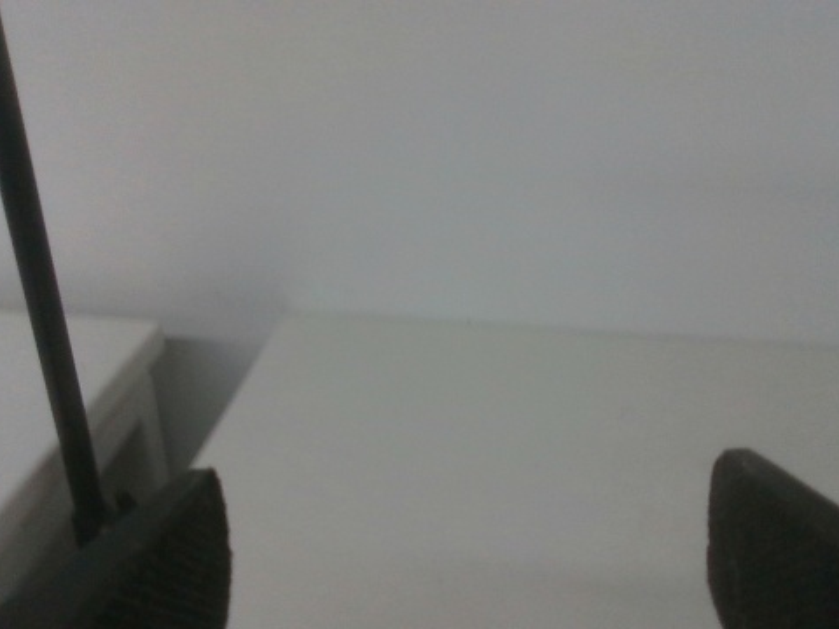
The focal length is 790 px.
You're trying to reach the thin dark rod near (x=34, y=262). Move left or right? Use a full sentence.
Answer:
In the photo, the thin dark rod near (x=34, y=262) is found to the left of the gripper.
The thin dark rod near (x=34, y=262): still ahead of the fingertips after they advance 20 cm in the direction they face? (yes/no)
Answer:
yes
